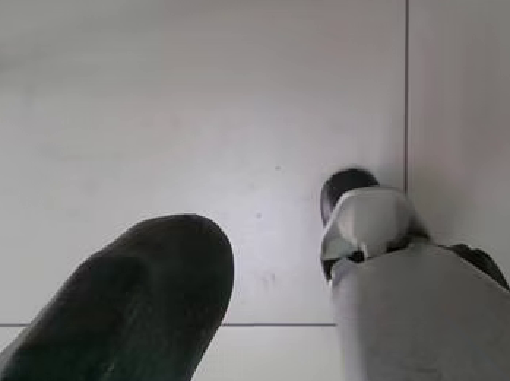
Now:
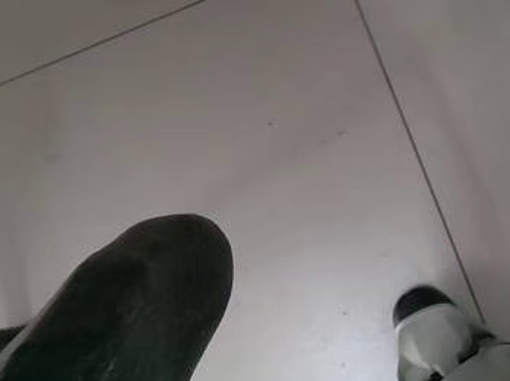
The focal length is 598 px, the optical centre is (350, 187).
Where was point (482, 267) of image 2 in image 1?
[424, 173]
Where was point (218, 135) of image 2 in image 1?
out of view
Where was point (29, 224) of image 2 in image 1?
out of view
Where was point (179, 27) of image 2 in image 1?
out of view
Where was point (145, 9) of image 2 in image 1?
out of view
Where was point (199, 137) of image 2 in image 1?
out of view
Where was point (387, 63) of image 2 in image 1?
out of view
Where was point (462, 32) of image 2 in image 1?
out of view
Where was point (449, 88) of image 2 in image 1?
out of view
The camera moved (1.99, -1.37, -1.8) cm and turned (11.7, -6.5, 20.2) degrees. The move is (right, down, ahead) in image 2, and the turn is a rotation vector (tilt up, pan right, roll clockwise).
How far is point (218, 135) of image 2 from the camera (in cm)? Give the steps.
Match in image 1: out of view, so can't triangulate
Depth by eye ~ 66.9 cm
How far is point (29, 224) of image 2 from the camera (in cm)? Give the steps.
Match in image 1: out of view, so can't triangulate
Depth by eye ~ 68.6 cm
